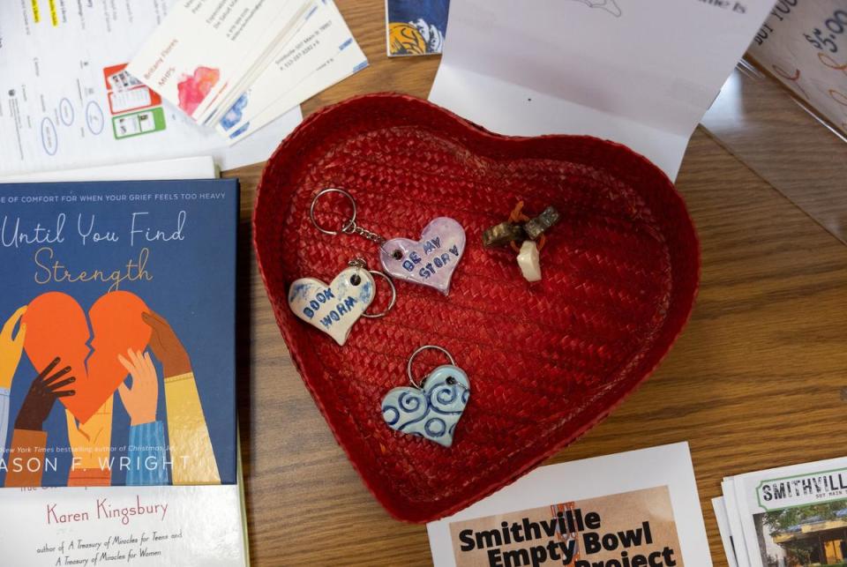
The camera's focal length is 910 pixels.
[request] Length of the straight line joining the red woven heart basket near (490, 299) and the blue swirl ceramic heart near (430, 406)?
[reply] 7 centimeters
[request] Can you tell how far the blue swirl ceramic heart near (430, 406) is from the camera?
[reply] 50 centimeters
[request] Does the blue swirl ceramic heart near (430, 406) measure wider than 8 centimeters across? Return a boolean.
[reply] false
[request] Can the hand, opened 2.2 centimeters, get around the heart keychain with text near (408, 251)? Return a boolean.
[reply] false
